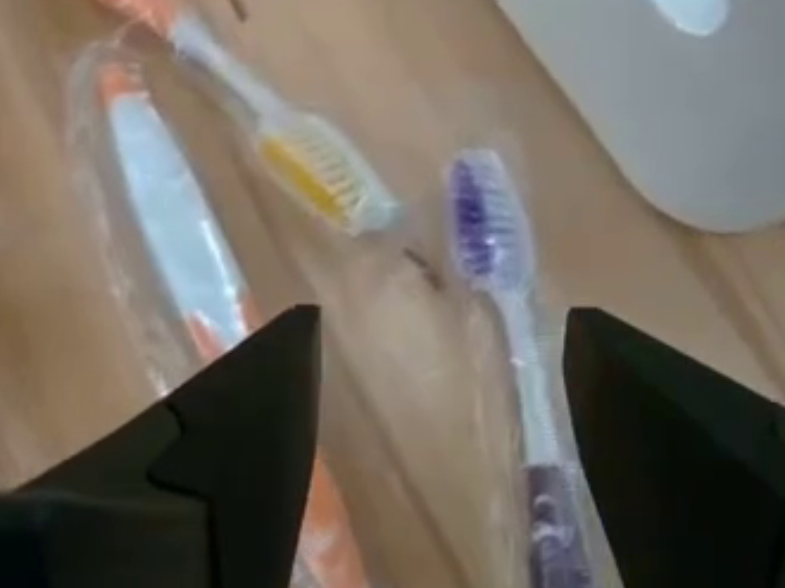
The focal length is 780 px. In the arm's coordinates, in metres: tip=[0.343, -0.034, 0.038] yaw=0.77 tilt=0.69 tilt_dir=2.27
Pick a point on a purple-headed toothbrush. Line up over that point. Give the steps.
Purple-headed toothbrush: pixel (510, 310)
Going straight down, the gripper lands at: (407, 379)
Error right in the image: about 0.022 m
Error up in the image: about 0.014 m
Image right, in the arm's axes = (cos(yaw), sin(yaw)) = (cos(0.77), sin(0.77)) = (0.718, 0.696)
Image up, in the arm's axes = (-sin(yaw), cos(yaw)) = (-0.696, 0.718)
Move = error right * image right + error up * image up = 0.022 * (0.718, 0.696) + 0.014 * (-0.696, 0.718) = (0.006, 0.025) m
Goal = tip + move = (0.343, -0.034) + (0.006, 0.025) = (0.349, -0.009) m
Distance to move = sqrt(0.006^2 + 0.025^2) = 0.026 m
Lined up to begin with (within 0.02 m)? 0.026 >= 0.02, so no
